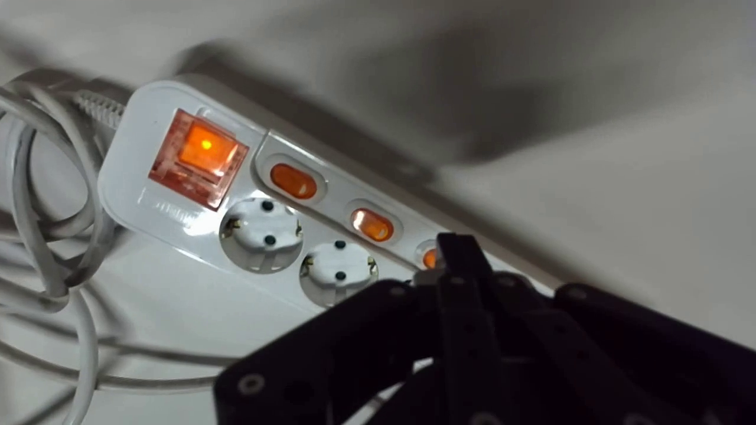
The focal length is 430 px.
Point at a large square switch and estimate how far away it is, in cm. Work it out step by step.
Pixel: (198, 159)
Endpoints: (180, 194), (215, 125)
Span in pixels = √((215 - 180)² + (194 - 125)²) = 77 px
True span ≈ 3.6 cm
Distance = focal length × true span / span in pixels = 430 × 3.6 / 77 = 20.1 cm
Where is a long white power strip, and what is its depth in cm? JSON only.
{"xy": [338, 192], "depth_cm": 20.4}
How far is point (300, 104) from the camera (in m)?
0.221
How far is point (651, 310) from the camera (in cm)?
11.5
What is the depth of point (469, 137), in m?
0.231
